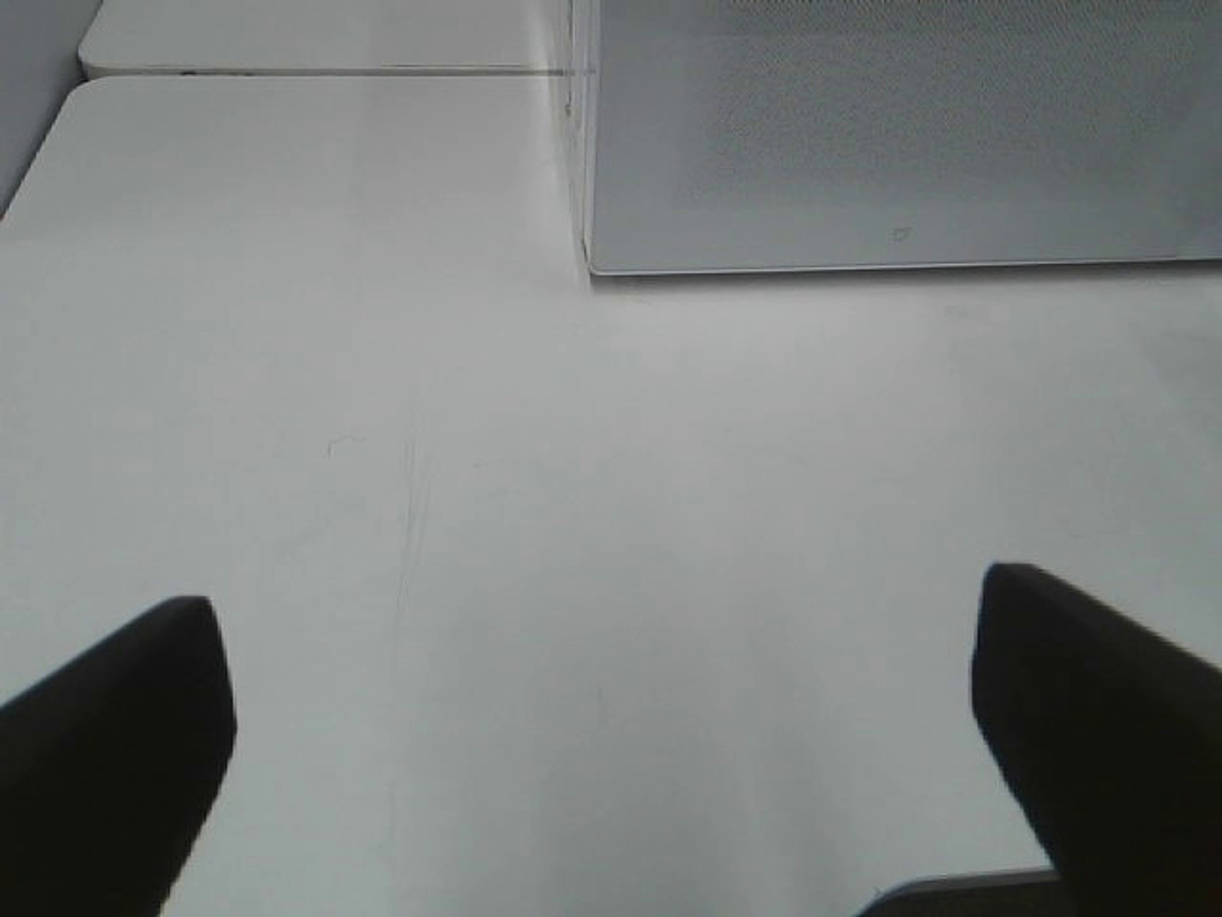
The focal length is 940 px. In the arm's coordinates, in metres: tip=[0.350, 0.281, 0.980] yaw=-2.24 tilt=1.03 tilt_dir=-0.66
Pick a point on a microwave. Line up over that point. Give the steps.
Microwave: at (753, 134)
Going straight down, the gripper lands: below the picture
Gap right in the picture: about 0.074 m
Gap up in the picture: about 0.345 m
Picture right, in the arm's axes = (cos(yaw), sin(yaw)) = (cos(-2.24), sin(-2.24)) = (-0.620, -0.784)
Picture up, in the arm's axes = (-sin(yaw), cos(yaw)) = (0.784, -0.620)
Move = gap right * picture right + gap up * picture up = 0.074 * (-0.620, -0.784) + 0.345 * (0.784, -0.620) = (0.225, -0.272) m
New position = tip + move = (0.350, 0.281) + (0.225, -0.272) = (0.575, 0.009) m
Length of the move = sqrt(0.225^2 + (-0.272)^2) = 0.353 m
Already lined up (within 0.02 m)? 0.353 >= 0.02, so no
